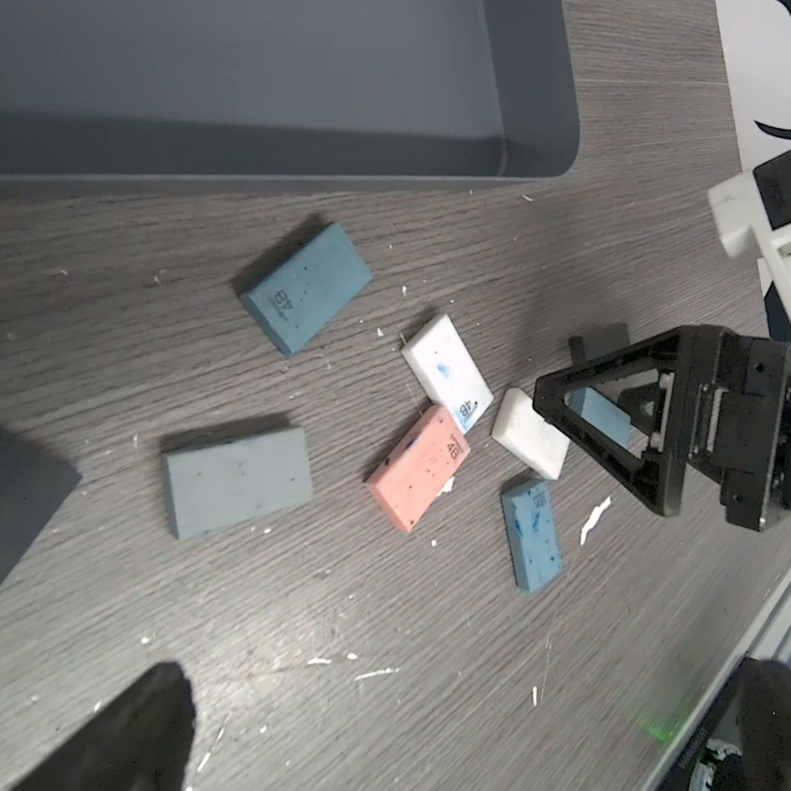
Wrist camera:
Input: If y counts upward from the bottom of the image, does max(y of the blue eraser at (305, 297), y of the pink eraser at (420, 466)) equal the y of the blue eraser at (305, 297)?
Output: yes
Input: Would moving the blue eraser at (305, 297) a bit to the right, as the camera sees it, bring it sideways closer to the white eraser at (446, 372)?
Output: yes
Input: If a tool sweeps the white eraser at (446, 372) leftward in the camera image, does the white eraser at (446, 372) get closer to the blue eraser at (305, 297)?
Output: yes
